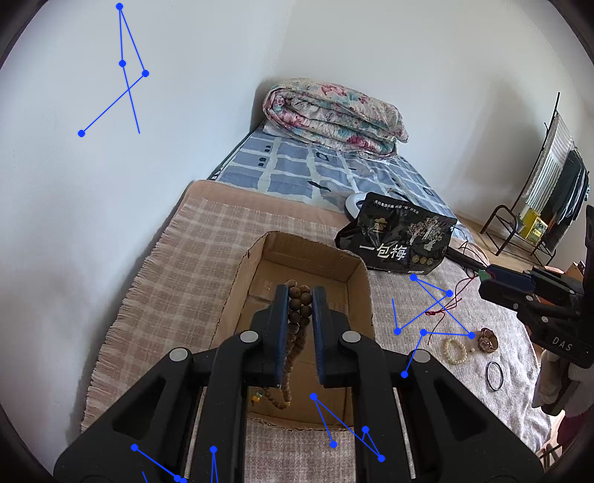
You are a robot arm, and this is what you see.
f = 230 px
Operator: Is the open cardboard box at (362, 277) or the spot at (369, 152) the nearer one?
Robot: the open cardboard box at (362, 277)
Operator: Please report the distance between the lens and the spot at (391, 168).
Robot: 1140 mm
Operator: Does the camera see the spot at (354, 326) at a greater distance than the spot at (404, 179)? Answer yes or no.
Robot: no
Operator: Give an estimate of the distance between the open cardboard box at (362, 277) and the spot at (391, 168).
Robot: 1000 mm
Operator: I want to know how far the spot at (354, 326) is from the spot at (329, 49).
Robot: 1541 mm
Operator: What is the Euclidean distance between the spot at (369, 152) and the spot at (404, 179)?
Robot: 227 mm
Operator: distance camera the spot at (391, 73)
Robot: 1165 mm
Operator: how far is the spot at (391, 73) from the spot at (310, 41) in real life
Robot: 573 mm
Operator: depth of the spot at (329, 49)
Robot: 1100 mm
